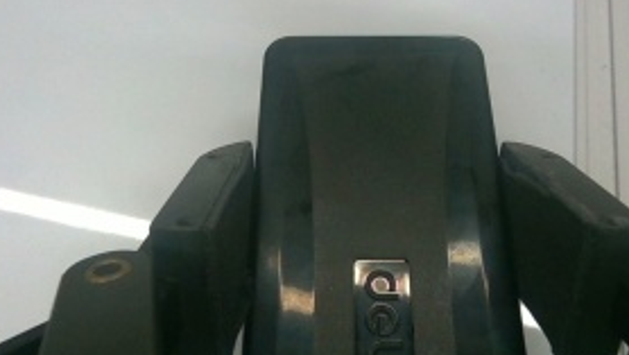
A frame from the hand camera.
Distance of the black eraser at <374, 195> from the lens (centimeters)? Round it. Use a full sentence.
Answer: The camera sees the black eraser at <374, 195> at a depth of 9 cm.
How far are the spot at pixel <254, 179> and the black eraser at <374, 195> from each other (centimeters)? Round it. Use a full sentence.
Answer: Measured point to point, the spot at pixel <254, 179> and the black eraser at <374, 195> are 2 cm apart.
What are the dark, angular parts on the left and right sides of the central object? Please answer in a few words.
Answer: The fingers of a gripper
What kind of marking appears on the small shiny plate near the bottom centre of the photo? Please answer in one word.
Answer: Lettering
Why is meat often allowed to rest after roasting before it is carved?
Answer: Resting helps the meat retain more of its juices when it is carved.
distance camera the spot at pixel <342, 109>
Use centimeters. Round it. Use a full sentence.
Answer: The picture puts the spot at pixel <342, 109> at a depth of 9 cm.
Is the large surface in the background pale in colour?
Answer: Yes, the background surface is pale.
